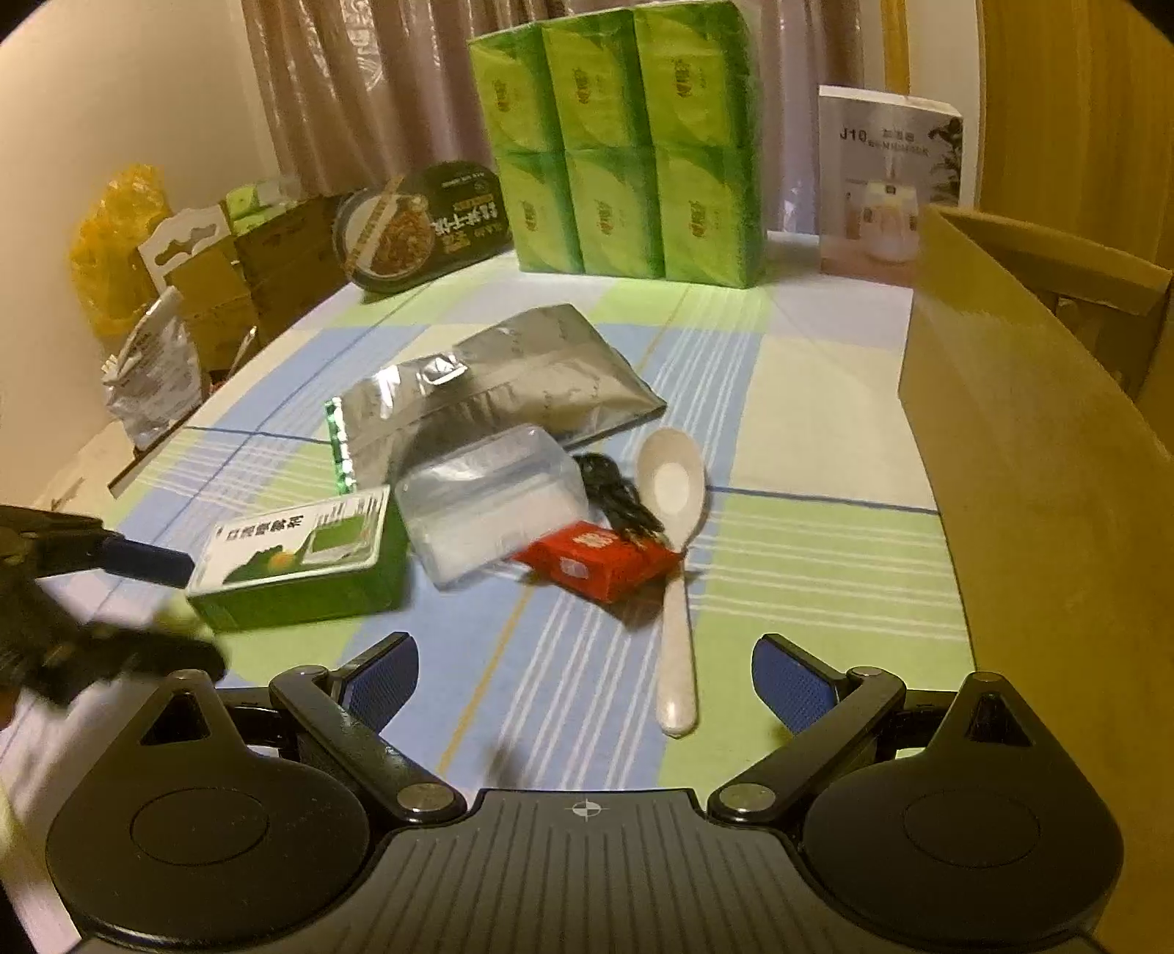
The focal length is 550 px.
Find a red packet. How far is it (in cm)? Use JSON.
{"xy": [598, 562], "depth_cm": 21.2}
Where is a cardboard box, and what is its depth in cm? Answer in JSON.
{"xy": [1042, 456], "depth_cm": 12.7}
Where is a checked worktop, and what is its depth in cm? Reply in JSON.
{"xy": [807, 397], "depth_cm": 31.3}
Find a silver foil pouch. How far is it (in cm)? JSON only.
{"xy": [499, 382], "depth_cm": 28.0}
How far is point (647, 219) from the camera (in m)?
0.432
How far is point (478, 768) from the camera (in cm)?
17.8
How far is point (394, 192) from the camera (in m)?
0.494
